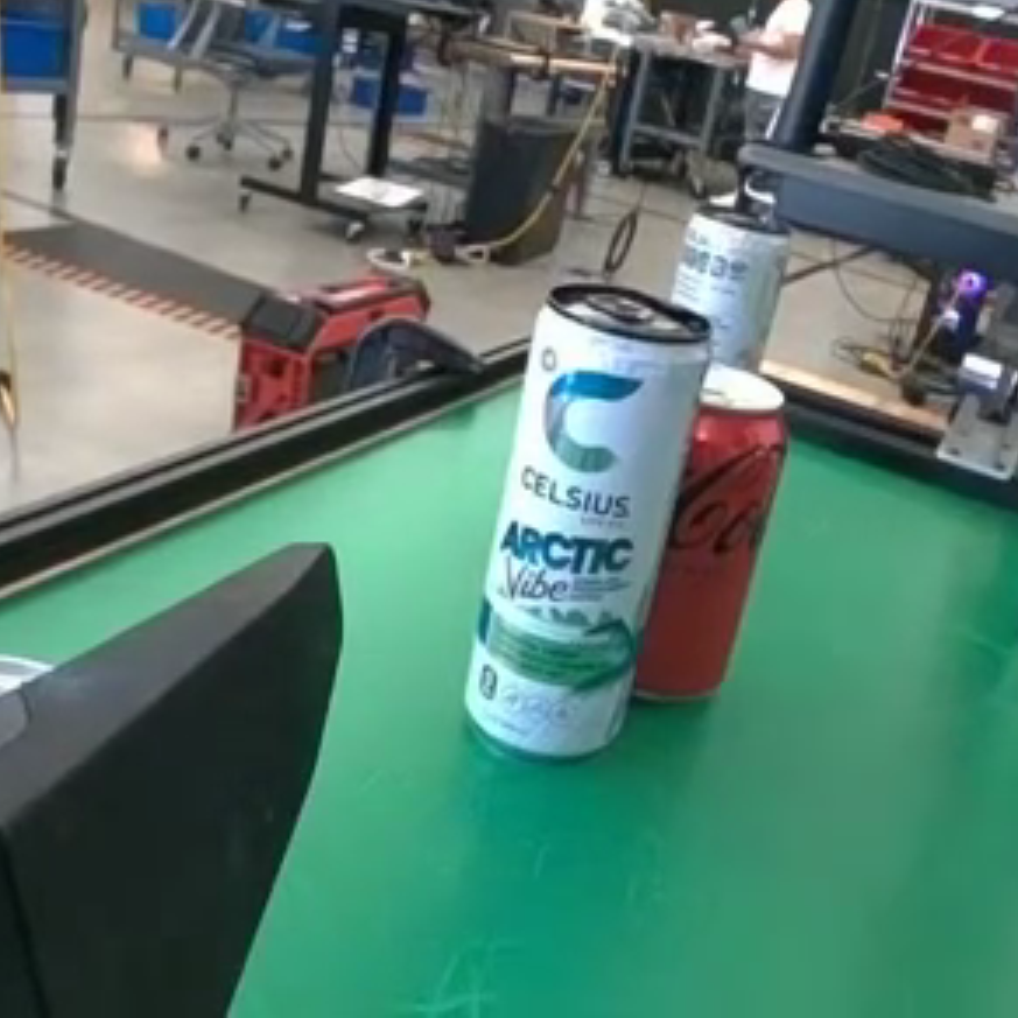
**Quick check: width of the white can seen at 620,348? In cm, please.**
5.4 cm.

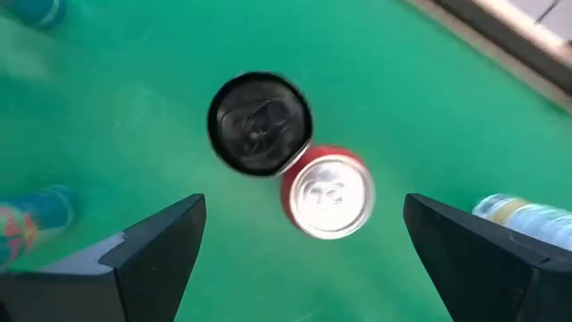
**Quick check: width of the black-topped can seen at 261,126? In cm, please.**
5.7 cm.

